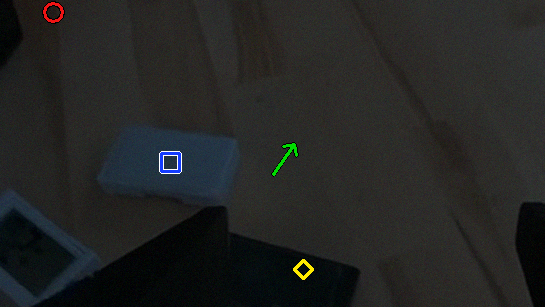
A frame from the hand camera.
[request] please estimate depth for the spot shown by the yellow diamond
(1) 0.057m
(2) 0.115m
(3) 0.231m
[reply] (3) 0.231m
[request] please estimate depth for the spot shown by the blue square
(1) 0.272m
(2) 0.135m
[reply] (1) 0.272m
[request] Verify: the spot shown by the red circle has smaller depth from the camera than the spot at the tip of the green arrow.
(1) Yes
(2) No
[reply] (2) No
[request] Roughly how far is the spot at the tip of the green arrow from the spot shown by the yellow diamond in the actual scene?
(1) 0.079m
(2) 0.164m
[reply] (1) 0.079m
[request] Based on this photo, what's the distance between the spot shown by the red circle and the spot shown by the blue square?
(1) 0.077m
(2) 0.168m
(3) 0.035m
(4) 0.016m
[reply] (2) 0.168m
